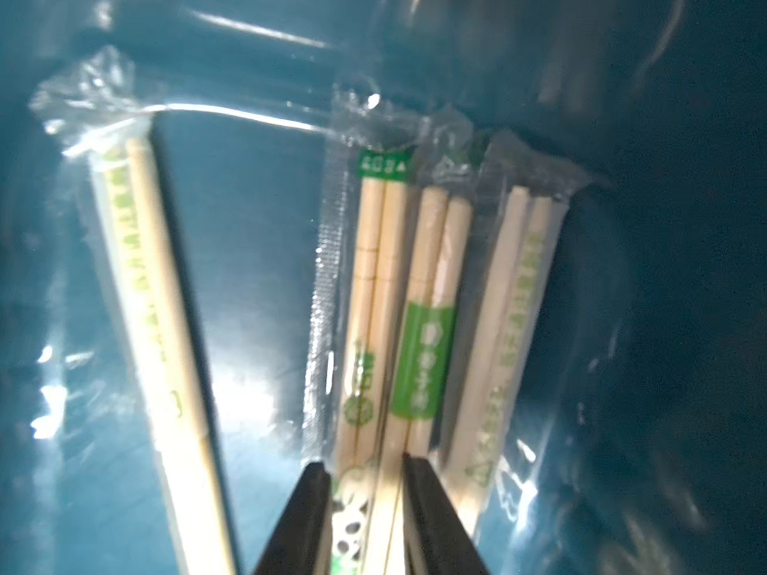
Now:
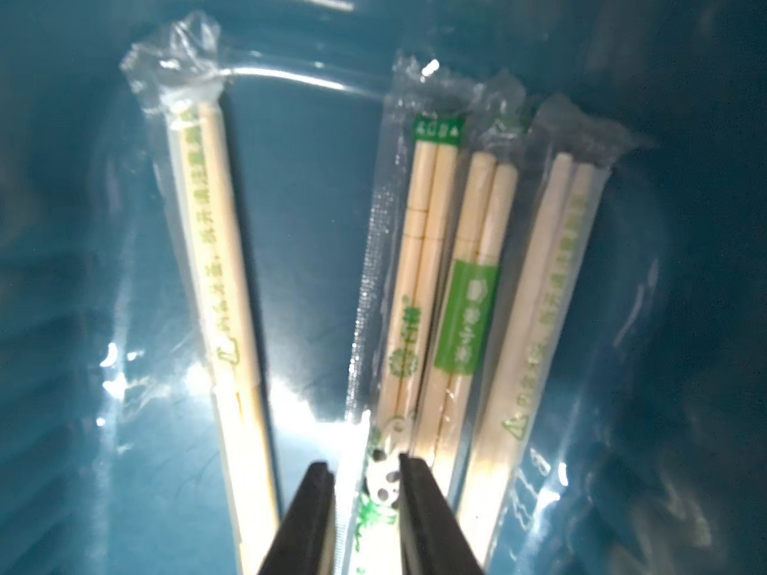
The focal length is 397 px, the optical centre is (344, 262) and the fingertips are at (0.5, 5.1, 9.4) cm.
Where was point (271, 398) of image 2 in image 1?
[222, 447]
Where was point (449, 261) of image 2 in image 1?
[403, 302]
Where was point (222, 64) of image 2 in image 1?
[145, 101]
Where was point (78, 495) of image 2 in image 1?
[17, 559]
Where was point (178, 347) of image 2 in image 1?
[118, 397]
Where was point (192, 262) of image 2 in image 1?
[124, 312]
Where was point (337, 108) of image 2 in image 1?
[277, 143]
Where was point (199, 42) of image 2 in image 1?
[113, 80]
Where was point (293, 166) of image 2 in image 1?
[233, 204]
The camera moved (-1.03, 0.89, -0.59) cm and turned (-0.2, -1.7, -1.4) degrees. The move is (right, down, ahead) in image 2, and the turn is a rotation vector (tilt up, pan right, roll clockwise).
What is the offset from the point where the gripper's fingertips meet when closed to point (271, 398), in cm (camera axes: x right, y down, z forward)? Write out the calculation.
Same point in image 1: (222, 447)
Lens distortion: small
With the camera's turn undone = (222, 447) rotated by (0.2, 1.7, 1.4) degrees = (231, 441)
Shift in y = 441 - 398 = 43 px
Pixels from centre = 441 - 262 = 179 px
Depth = (focal length × move down - pixels from centre × move ahead) / shift = (397 × 0.89 - 179 × (-0.59)) / 43 = (353.33 - (-105.61)) / 43 = 458.94 / 43 = 10.7 cm
Right of the camera ≈ -2.0 cm
Down from the camera ≈ 3.4 cm
Offset = (right, down, depth) - fingertips = (-2.0, 3.4, 10.7) - (0.5, 5.1, 9.4) = (-2.5, -1.7, 1.3) cm
Between the fingers? no
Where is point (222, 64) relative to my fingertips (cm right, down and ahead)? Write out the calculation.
Same point in image 1: (145, 101)
Lens distortion: small
With the camera's turn undone = (145, 101) rotated by (0.2, 1.7, 1.4) degrees = (163, 97)
Shift in x = 163 - 222 = -59 px
Pixels from centre = 163 - 344 = -181 px
Depth = (focal length × move right - pixels from centre × move ahead) / shift = (397 × (-1.03) - (-181) × (-0.59)) / (-59) = (-408.91 - 106.79) / (-59) = -515.7 / (-59) = 8.7 cm
Right of the camera ≈ -2.7 cm
Down from the camera ≈ -4.1 cm
Offset = (right, down, depth) - fingertips = (-2.7, -4.1, 8.7) - (0.5, 5.1, 9.4) = (-3.2, -9.2, -0.7) cm
Between the fingers? no
